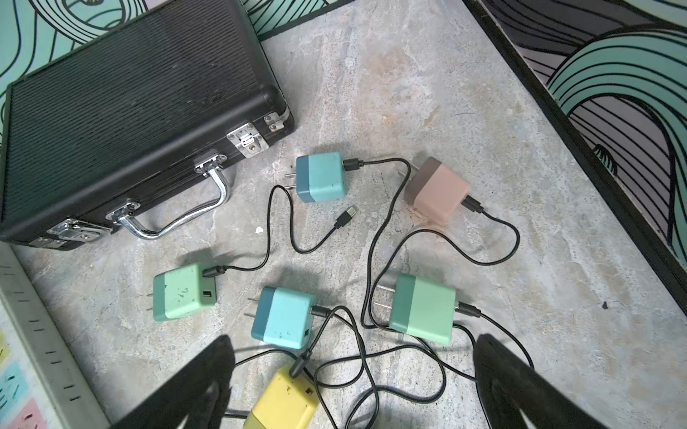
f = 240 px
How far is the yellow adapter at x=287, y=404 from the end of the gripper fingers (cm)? About 13.2 centimeters
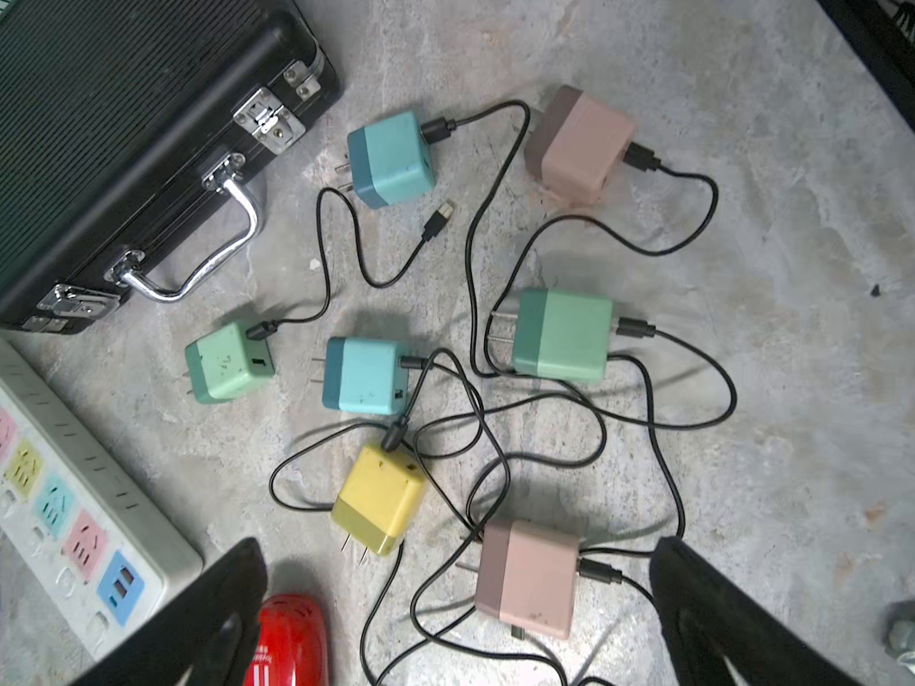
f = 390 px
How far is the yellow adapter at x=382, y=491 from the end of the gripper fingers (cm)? About 13.0 centimeters
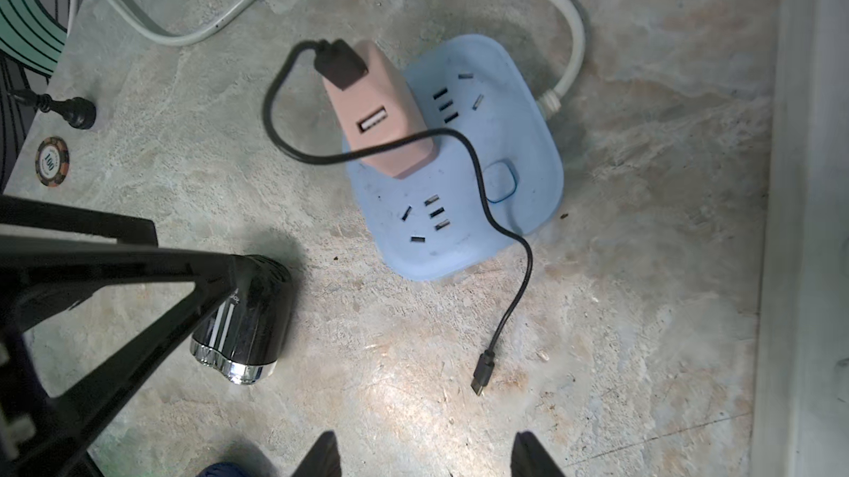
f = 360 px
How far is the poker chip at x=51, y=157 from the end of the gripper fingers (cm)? About 41.8 centimeters
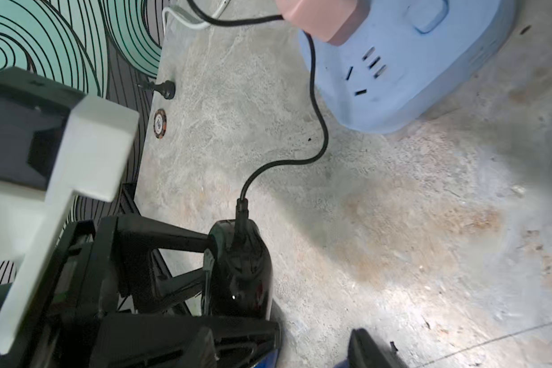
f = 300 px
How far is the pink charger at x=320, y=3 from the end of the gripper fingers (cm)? About 13.5 centimeters
